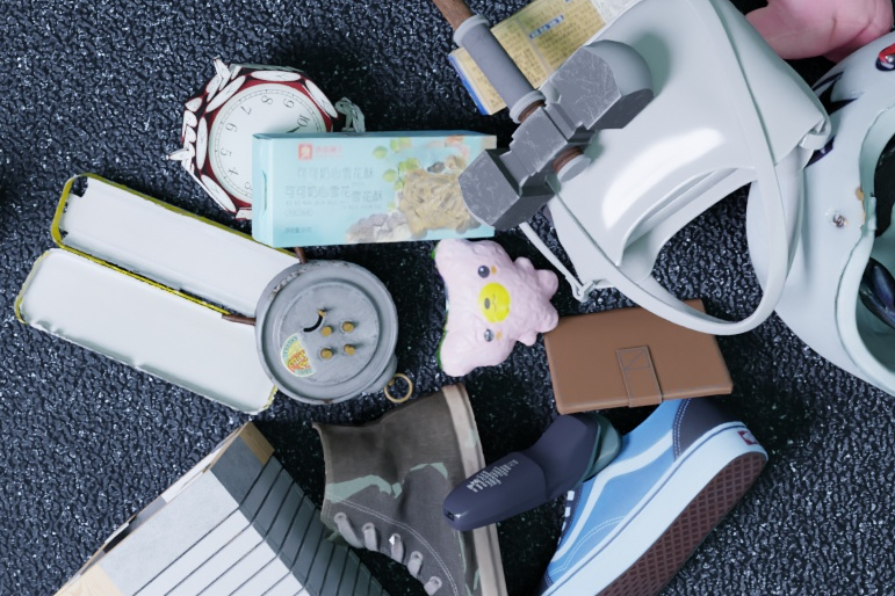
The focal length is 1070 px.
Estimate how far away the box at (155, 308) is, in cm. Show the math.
Edge pixels: (21, 285), (276, 389)
True size across the view ≈ 20.8 cm
Apparent size = sqrt((276 - 21)^2 + (389 - 285)^2) = 275 px
Depth = focal length * true size / apparent size = 1070 * 20.8 / 275 = 80.9 cm
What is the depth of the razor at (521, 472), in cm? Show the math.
Edge pixels: (454, 529), (610, 422)
True size across the view ≈ 12.9 cm
Apparent size = sqrt((610 - 454)^2 + (529 - 422)^2) = 189 px
Depth = focal length * true size / apparent size = 1070 * 12.9 / 189 = 73.0 cm
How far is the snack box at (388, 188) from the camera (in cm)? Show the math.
Edge pixels: (252, 151), (495, 147)
True size across the view ≈ 17.2 cm
Apparent size = sqrt((495 - 252)^2 + (151 - 147)^2) = 243 px
Depth = focal length * true size / apparent size = 1070 * 17.2 / 243 = 75.7 cm
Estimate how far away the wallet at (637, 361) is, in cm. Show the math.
Edge pixels: (549, 369), (717, 345)
True size across the view ≈ 12.3 cm
Apparent size = sqrt((717 - 549)^2 + (369 - 345)^2) = 170 px
Depth = focal length * true size / apparent size = 1070 * 12.3 / 170 = 77.4 cm
